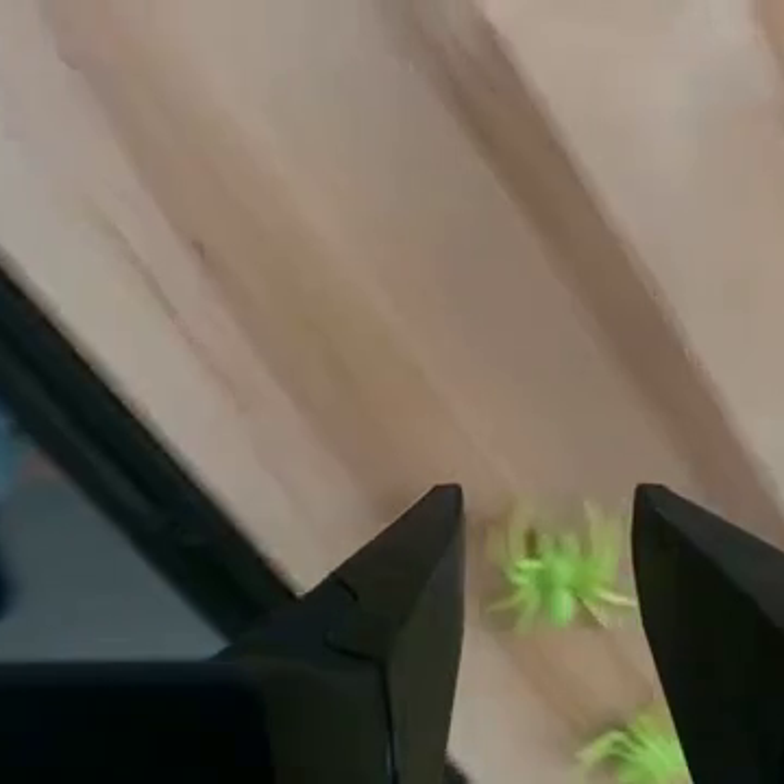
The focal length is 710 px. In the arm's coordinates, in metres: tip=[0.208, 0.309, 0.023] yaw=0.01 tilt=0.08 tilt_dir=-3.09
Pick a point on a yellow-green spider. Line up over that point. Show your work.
Yellow-green spider: at (547, 578)
Where the gripper would land: (562, 427)
Offset right in the picture ≈ -0.002 m
Offset up in the picture ≈ -0.035 m
Picture right, in the arm's axes = (cos(yaw), sin(yaw)) = (cos(0.01), sin(0.01)) = (1.000, 0.010)
Picture up, in the arm's axes = (-sin(yaw), cos(yaw)) = (-0.010, 1.000)
Move = offset right × picture right + offset up × picture up = -0.002 × (1.000, 0.010) + (-0.035) × (-0.010, 1.000) = (-0.002, -0.035) m
Goal = tip + move = (0.208, 0.309) + (-0.002, -0.035) = (0.206, 0.274) m
Length of the move = √((-0.002)² + (-0.035)²) = 0.035 m
Lined up before moving (within 0.02 m)? 0.035 ≥ 0.02, so no
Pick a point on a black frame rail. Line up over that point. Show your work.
Black frame rail: at (46, 414)
Where the gripper would land: (562, 427)
Offset right in the picture ≈ -0.103 m
Offset up in the picture ≈ 0.002 m
Picture right, in the arm's axes = (cos(yaw), sin(yaw)) = (cos(0.01), sin(0.01)) = (1.000, 0.010)
Picture up, in the arm's axes = (-sin(yaw), cos(yaw)) = (-0.010, 1.000)
Move = offset right × picture right + offset up × picture up = -0.103 × (1.000, 0.010) + 0.002 × (-0.010, 1.000) = (-0.103, 0.001) m
Goal = tip + move = (0.208, 0.309) + (-0.103, 0.001) = (0.105, 0.310) m
Length of the move = √((-0.103)² + 0.001²) = 0.103 m
Lined up before moving (within 0.02 m)? 0.103 ≥ 0.02, so no
